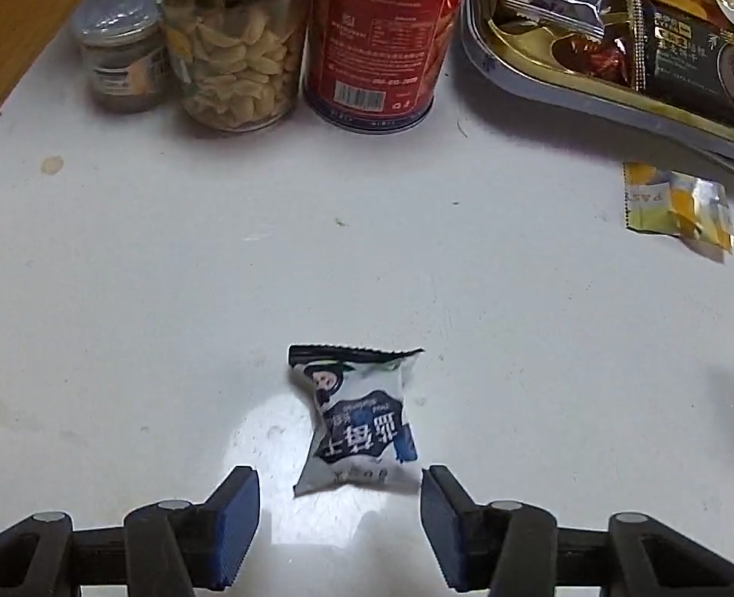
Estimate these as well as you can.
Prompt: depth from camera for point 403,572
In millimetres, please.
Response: Roughly 205 mm

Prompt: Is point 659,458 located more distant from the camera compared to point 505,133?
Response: Nope

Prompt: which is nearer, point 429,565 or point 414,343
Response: Point 429,565

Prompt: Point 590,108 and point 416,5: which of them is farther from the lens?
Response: Point 590,108

